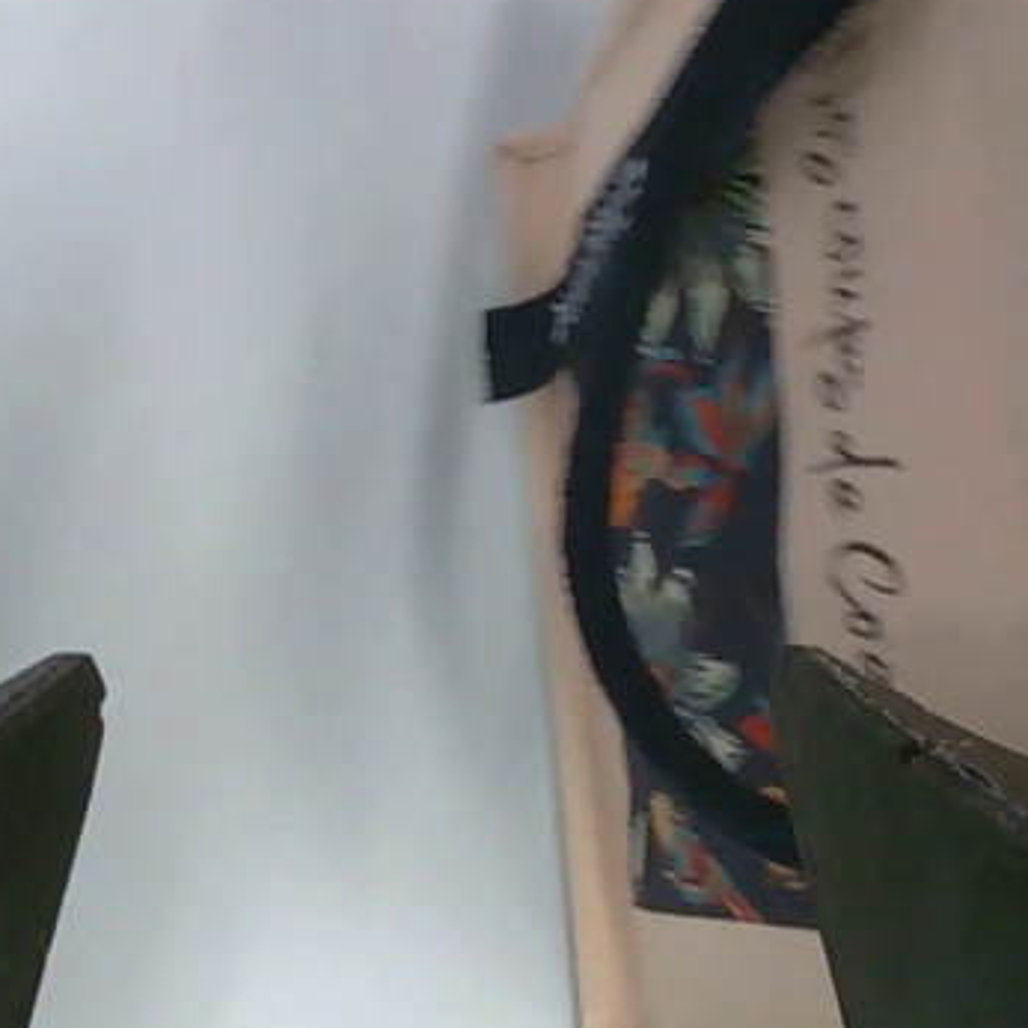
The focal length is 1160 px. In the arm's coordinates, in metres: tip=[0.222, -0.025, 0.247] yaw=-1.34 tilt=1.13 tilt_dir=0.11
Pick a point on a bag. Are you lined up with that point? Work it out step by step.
Bag: pixel (857, 420)
Going straight down, the gripper lands at: (257, 758)
Error right in the image ≈ 0.096 m
Error up in the image ≈ 0.056 m
Image right, in the arm's axes = (cos(yaw), sin(yaw)) = (cos(-1.34), sin(-1.34)) = (0.229, -0.973)
Image up, in the arm's axes = (-sin(yaw), cos(yaw)) = (0.973, 0.229)
Move = error right * image right + error up * image up = 0.096 * (0.229, -0.973) + 0.056 * (0.973, 0.229) = (0.076, -0.081) m
New position = tip + move = (0.222, -0.025) + (0.076, -0.081) = (0.298, -0.106) m
Distance to move = sqrt(0.076^2 + (-0.081)^2) = 0.111 m
Lined up (within 0.02 m)? 0.111 >= 0.02, so no
